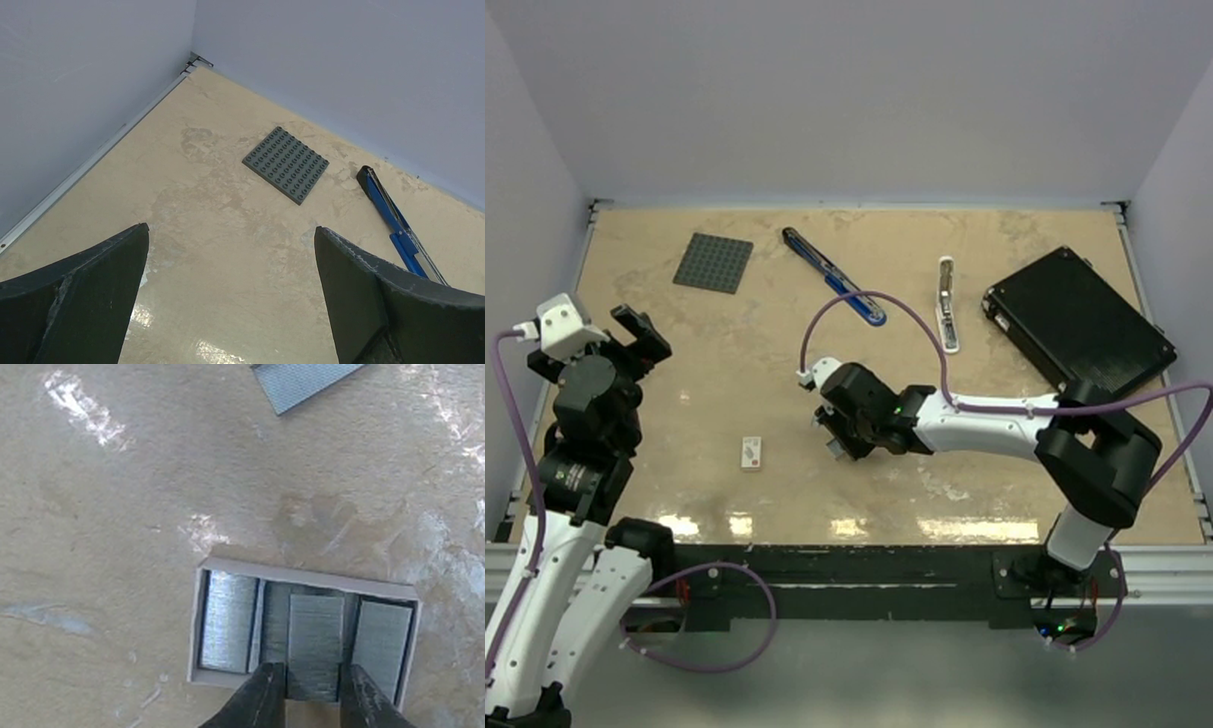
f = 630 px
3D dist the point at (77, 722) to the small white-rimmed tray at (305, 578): 7.8 centimeters.
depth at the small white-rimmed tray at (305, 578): 15.2 centimeters.
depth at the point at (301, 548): 15.8 centimeters.
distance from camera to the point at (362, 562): 15.7 centimeters.
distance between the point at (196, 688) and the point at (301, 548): 4.8 centimeters.
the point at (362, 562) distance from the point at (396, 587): 1.0 centimeters.
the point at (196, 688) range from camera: 17.0 centimeters.
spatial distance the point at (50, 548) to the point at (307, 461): 6.9 centimeters.
